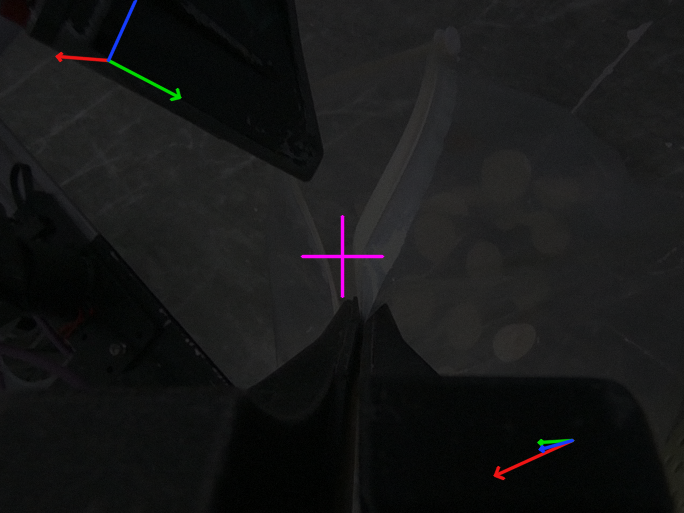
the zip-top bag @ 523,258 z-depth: 33 cm
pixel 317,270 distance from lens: 39 cm
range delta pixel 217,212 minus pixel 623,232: 11 cm
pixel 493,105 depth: 35 cm
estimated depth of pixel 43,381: 44 cm
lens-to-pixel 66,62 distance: 50 cm
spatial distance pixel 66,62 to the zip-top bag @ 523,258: 49 cm
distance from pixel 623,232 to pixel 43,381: 51 cm
